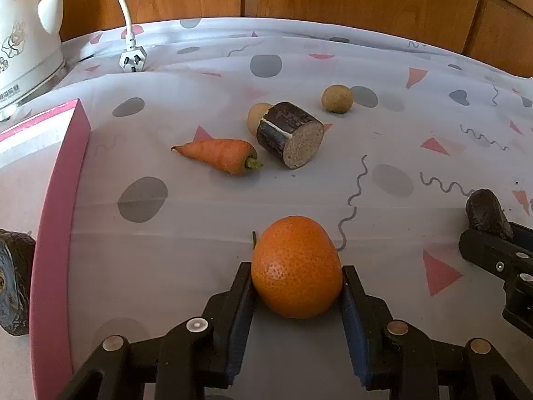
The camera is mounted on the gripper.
In image terms, which way, right or left, should the gripper shift to go from the dark cut fruit near column 486, row 216 over to the orange near column 296, row 266?
=> left
Is it untrue that the orange near column 296, row 266 is not left of the dark cut fruit near column 486, row 216?
=> yes
